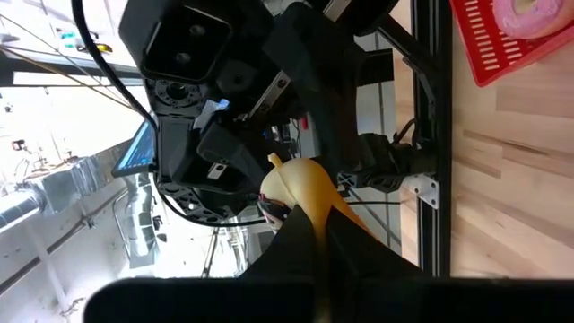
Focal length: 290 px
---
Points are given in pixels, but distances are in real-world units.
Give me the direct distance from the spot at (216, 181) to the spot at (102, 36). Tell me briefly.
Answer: Somewhere around 4094 millimeters.
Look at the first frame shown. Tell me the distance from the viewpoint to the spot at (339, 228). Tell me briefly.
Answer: About 83 millimeters from the camera.
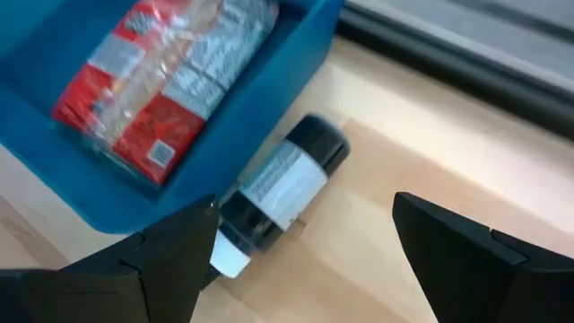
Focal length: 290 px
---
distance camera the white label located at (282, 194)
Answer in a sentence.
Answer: I'd say 150 millimeters.
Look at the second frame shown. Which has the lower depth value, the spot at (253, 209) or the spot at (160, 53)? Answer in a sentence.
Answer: The spot at (253, 209) is in front.
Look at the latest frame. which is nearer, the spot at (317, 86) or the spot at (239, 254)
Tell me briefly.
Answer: Looks like the spot at (239, 254).
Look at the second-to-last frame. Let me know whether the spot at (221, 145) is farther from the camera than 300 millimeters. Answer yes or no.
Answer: no
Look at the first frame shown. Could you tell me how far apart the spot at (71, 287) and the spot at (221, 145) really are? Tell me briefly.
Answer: About 3366 millimeters apart.
